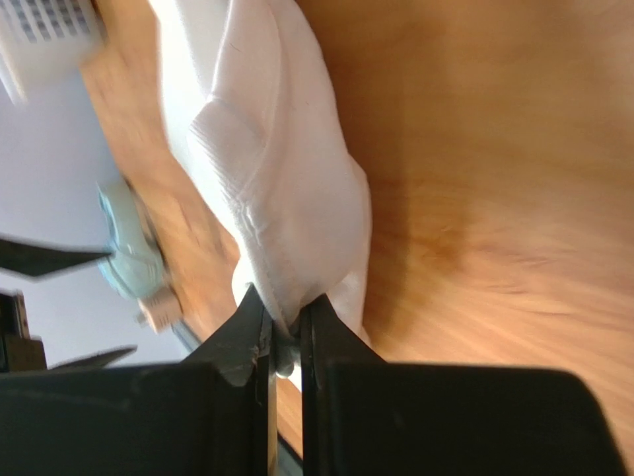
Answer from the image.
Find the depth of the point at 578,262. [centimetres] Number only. 14.0
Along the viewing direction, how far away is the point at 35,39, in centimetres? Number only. 39.4
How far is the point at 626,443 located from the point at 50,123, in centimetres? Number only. 84.6
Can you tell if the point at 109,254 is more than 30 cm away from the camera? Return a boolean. True
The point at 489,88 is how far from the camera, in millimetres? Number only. 139
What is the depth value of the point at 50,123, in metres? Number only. 0.714
